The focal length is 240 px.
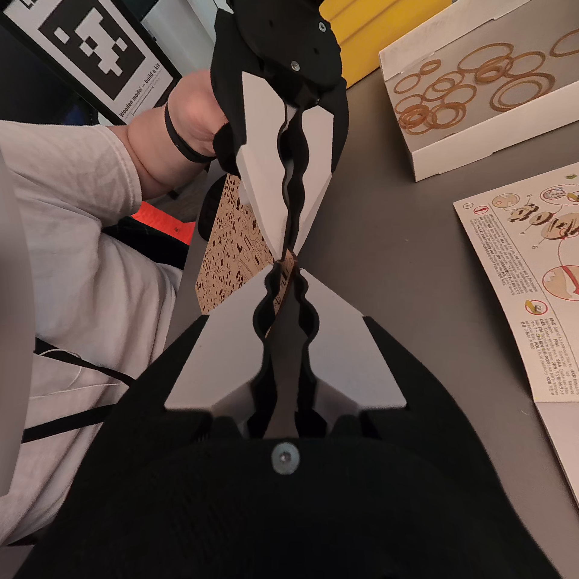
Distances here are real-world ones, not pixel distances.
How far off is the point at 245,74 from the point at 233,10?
0.033m

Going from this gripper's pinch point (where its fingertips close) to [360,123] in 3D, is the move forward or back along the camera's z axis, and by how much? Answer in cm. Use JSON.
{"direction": "forward", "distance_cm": 14.9}

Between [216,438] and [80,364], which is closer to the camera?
[216,438]

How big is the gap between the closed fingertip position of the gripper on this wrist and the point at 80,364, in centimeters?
26.4

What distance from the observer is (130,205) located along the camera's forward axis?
1.275 feet

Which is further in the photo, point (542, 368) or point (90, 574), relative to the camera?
point (542, 368)

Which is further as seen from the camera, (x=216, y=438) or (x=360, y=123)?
(x=360, y=123)

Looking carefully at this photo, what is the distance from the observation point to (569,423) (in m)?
0.122

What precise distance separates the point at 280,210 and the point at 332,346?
88 mm

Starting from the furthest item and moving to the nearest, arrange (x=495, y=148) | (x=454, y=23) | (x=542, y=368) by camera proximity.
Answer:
(x=454, y=23) → (x=495, y=148) → (x=542, y=368)

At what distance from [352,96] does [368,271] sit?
278 millimetres

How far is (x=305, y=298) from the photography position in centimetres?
10.5

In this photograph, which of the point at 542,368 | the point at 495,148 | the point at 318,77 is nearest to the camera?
the point at 542,368

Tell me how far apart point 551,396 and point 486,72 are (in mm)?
291

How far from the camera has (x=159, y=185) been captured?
0.402m

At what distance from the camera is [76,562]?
1.50 inches

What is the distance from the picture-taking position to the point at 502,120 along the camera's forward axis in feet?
0.578

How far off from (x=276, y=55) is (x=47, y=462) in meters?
0.380

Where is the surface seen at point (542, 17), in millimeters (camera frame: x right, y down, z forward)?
(235, -253, 226)

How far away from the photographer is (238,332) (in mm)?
88

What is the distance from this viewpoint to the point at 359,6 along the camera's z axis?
271mm

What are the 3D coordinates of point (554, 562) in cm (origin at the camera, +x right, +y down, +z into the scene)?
(11.9, 12.3, 10.9)

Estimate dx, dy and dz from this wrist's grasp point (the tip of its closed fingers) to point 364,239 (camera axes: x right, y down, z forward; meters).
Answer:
(0.073, -0.035, 0.078)

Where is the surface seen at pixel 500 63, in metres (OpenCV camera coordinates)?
(0.199, -0.214, 0.230)

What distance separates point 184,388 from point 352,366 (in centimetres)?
5.0

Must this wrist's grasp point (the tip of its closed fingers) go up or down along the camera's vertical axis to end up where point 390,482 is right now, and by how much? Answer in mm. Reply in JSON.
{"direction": "down", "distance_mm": 50}

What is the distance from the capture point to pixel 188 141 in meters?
0.221
